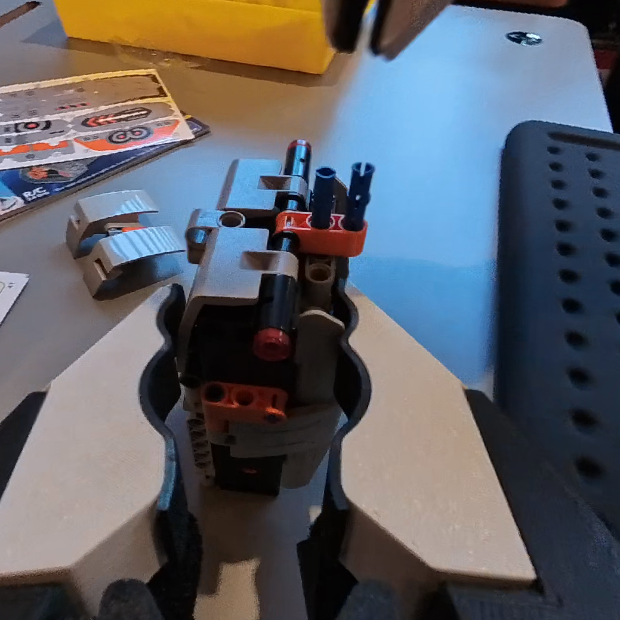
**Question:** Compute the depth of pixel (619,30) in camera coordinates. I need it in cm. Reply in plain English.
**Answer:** It's about 103.2 centimeters away.

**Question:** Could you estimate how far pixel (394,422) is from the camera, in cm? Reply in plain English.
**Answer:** About 8.7 centimeters from the camera.

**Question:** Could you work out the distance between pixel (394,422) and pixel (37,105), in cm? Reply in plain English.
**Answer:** Roughly 41.4 centimeters in a straight line.

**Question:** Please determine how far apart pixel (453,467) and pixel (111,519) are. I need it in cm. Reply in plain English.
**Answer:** Just about 5.3 centimeters.

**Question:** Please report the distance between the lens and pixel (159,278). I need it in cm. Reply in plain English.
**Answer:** Around 26.2 centimeters.

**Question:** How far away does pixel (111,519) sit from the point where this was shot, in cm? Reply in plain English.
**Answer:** That's 6.5 centimeters.

